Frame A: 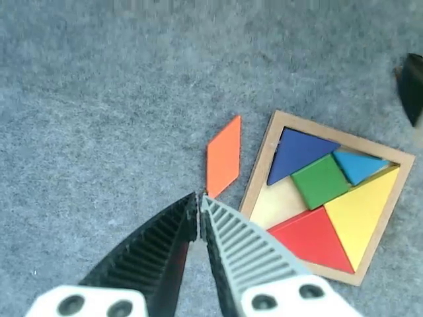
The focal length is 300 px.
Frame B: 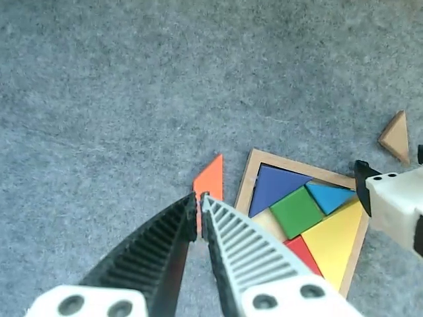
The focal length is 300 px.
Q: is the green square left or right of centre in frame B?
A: right
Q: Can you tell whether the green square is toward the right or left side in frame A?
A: right
